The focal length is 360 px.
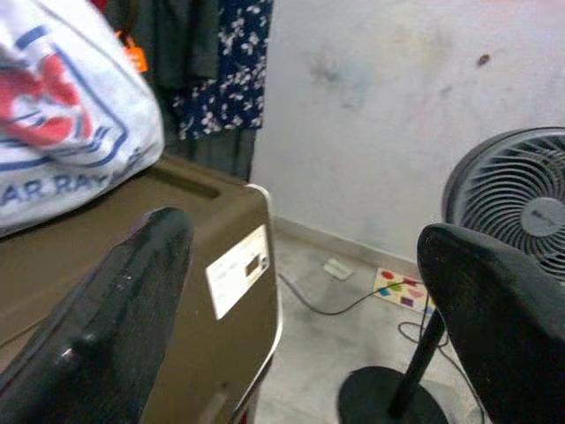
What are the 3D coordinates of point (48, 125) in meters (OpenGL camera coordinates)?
(-0.163, 0.060, -0.245)

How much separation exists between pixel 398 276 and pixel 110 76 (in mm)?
1362

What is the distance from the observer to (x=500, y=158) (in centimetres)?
53.4

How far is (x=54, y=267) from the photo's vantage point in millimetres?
241

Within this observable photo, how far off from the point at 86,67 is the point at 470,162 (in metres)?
0.527

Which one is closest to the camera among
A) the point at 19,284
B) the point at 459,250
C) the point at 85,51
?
the point at 459,250

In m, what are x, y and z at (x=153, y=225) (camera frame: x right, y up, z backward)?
(-0.030, -0.003, -0.083)

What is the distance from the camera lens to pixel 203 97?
94.5cm

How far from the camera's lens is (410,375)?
2.767ft

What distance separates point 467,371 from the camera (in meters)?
0.080

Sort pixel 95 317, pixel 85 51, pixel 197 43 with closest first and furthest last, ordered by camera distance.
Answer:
pixel 95 317, pixel 85 51, pixel 197 43

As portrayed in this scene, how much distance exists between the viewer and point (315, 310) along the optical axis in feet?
4.021

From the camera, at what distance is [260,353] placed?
391 mm

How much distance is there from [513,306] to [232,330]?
0.289 metres

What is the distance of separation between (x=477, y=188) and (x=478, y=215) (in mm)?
46

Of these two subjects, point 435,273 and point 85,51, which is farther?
point 85,51

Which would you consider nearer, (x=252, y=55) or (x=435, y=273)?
(x=435, y=273)

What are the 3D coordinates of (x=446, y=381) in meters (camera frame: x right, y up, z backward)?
(0.482, -0.500, -1.060)

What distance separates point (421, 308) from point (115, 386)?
4.615ft

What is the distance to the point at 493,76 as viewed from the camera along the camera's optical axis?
112.7 centimetres

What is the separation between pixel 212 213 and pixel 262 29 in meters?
0.908

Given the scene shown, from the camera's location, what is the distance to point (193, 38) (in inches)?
30.80

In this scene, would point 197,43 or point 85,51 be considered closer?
point 85,51
